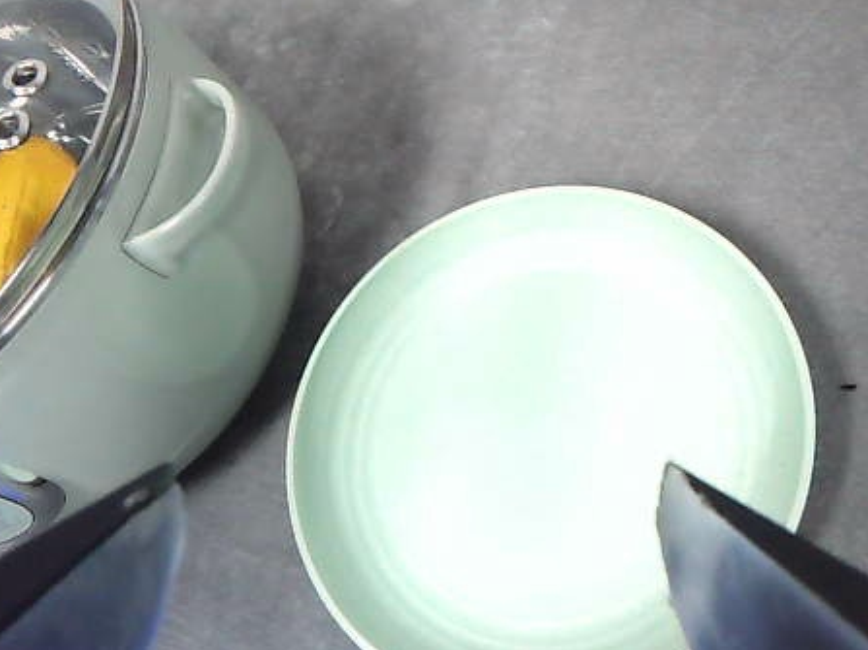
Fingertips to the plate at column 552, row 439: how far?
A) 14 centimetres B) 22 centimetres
B) 22 centimetres
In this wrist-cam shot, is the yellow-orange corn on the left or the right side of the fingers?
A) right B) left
B) left
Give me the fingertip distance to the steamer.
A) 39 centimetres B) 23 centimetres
B) 23 centimetres
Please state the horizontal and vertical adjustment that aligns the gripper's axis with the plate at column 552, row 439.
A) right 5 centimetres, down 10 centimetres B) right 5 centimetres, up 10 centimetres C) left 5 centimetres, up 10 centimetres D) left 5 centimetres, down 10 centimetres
A) right 5 centimetres, down 10 centimetres
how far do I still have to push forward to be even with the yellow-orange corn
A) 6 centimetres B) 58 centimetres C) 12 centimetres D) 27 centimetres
D) 27 centimetres
